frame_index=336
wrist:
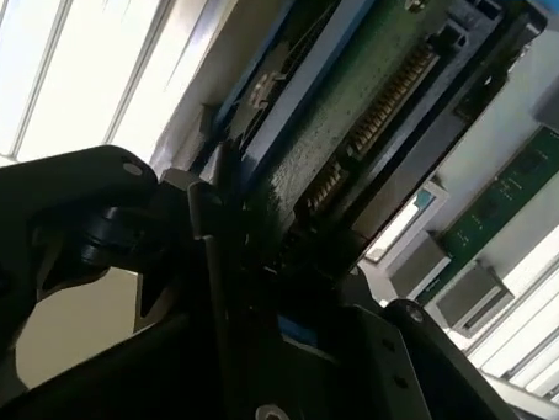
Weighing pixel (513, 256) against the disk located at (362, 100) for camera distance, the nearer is the disk located at (362, 100).
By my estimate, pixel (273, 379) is 3 inches from the camera.
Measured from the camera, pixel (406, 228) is 10 inches away.
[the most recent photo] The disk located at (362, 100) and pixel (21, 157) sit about 8 inches from each other.
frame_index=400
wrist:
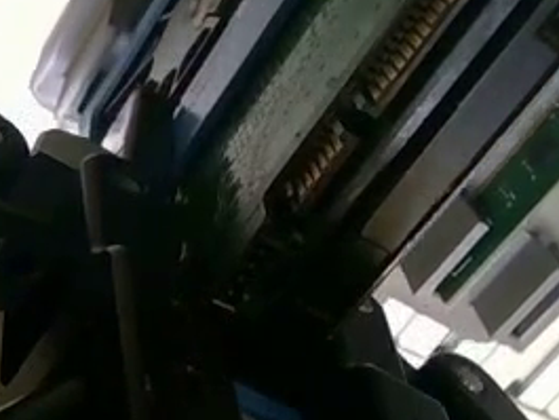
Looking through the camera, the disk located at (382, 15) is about 4 inches away.
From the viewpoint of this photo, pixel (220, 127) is 5 inches away.
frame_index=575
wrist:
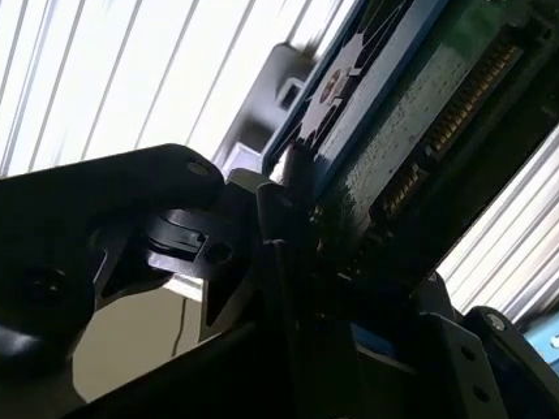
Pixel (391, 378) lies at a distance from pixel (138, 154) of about 3 inches.
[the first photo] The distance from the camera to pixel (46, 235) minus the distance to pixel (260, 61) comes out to -5 inches.
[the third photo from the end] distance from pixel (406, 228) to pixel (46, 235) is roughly 8 inches
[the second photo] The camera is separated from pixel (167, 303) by 4 inches.
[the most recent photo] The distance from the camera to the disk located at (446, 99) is 4 inches.
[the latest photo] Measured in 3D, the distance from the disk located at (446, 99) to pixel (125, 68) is 16 inches.
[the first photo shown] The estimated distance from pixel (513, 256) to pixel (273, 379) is 10 inches.
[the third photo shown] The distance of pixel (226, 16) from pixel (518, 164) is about 15 inches.
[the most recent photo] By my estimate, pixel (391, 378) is 4 inches from the camera.
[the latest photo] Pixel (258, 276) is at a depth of 4 inches.
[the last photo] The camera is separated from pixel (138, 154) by 4 inches.
